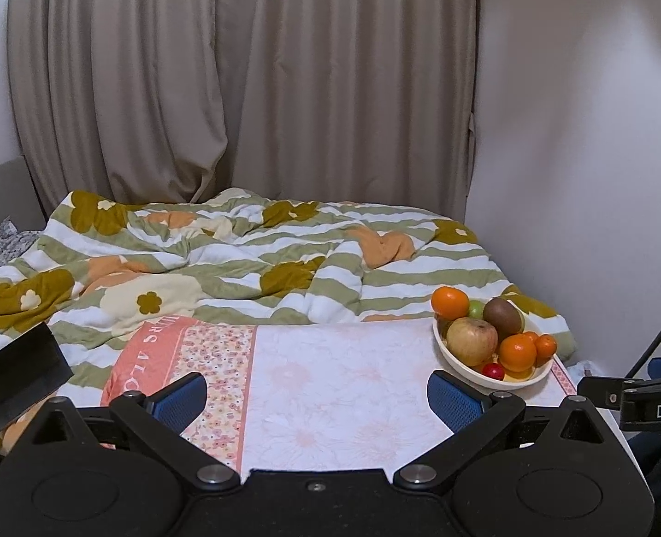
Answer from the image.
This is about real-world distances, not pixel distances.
| point (x=398, y=379)–point (x=351, y=252) distance | 24 in |
| viewer distance to point (x=444, y=299) | 18 in |
| shallower of point (x=497, y=294) and point (x=303, y=157) | Point (x=497, y=294) |
